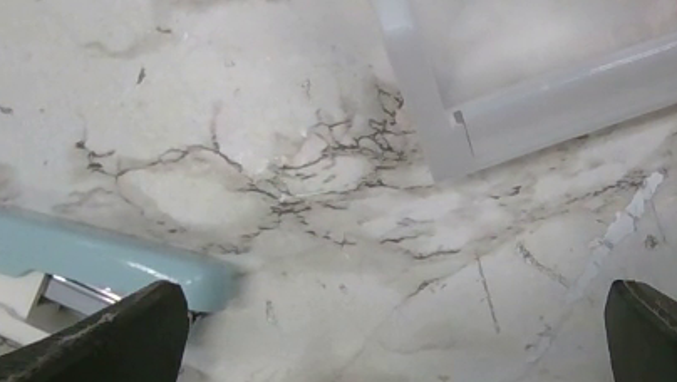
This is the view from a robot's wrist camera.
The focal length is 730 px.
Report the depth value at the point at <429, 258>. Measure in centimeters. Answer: Around 27.3 cm.
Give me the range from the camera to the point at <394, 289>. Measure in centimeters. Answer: Around 27.5 cm.
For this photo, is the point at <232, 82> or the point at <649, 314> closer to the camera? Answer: The point at <649, 314>.
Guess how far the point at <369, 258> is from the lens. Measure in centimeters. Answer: Around 27.7 cm.
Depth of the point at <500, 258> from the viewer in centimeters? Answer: Around 26.9 cm.
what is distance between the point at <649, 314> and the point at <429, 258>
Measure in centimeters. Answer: Around 15.7 cm.
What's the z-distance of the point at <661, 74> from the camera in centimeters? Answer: Around 22.6 cm.
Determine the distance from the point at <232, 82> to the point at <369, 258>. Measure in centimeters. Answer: Around 8.6 cm.
